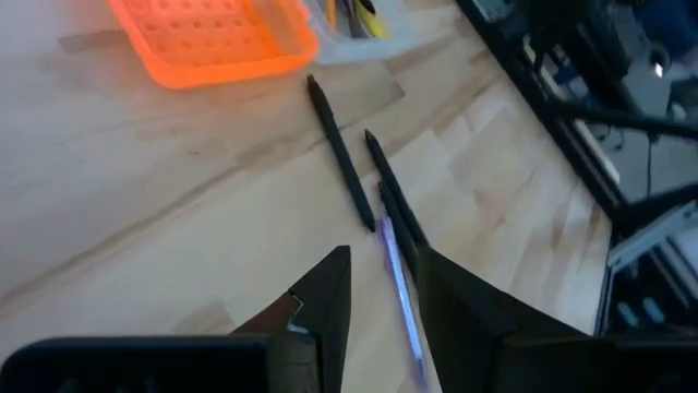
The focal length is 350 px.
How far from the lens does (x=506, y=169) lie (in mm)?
464

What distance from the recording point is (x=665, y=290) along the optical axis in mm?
576

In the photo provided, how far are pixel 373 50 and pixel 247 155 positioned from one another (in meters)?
0.200

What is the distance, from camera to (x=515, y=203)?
1.447 ft

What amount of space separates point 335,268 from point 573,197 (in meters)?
0.587

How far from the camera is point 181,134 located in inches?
9.47

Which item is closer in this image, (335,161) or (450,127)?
(335,161)

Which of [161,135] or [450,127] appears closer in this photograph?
[161,135]

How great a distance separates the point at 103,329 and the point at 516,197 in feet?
1.437

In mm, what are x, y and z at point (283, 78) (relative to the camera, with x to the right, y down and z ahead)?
(-62, -108, 315)

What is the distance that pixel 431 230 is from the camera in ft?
1.086

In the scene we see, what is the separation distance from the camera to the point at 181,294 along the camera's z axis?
0.669ft

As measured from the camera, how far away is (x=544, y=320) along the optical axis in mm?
62

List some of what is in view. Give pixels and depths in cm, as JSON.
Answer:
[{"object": "loose pens", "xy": [402, 294], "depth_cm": 27.9}]

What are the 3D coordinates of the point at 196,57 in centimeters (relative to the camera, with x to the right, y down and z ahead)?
(-11.9, -10.9, 26.9)

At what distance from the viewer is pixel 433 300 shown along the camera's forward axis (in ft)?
0.285

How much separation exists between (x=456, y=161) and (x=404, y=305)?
198mm

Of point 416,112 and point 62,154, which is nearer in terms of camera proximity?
point 62,154
